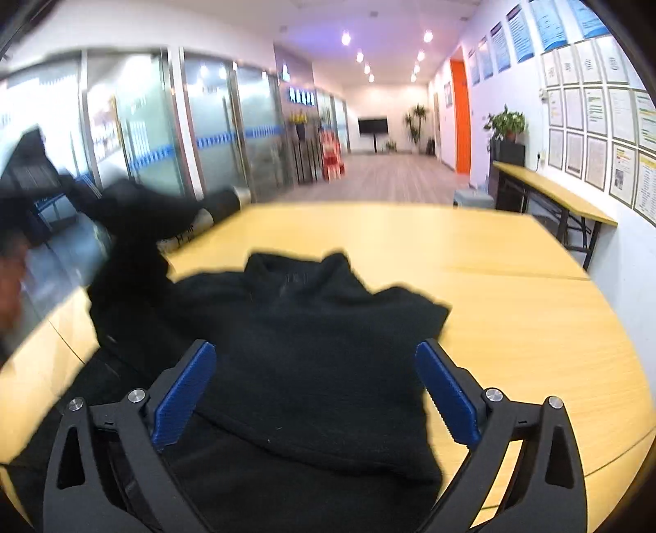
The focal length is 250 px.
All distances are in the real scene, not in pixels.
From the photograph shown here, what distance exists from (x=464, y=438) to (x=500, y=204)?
234.9 centimetres

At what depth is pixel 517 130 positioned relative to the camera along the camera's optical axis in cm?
146.3

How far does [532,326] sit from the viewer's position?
232 millimetres

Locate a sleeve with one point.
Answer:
[135, 229]

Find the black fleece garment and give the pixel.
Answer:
(311, 349)

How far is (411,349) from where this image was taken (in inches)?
9.26

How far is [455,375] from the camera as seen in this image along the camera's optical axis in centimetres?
7.6

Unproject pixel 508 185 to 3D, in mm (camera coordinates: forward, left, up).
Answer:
(1594, -1564, 705)

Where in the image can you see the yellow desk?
[512,328]

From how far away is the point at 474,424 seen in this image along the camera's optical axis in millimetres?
54

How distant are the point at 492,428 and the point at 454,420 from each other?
0.068ft

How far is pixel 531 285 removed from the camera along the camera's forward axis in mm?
296

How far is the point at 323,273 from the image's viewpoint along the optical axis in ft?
1.237

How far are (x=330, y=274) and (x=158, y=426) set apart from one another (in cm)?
33.7

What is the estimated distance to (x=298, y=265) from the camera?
0.420m

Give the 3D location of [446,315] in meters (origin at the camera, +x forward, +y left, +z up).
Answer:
(0.271, -0.149, -0.055)
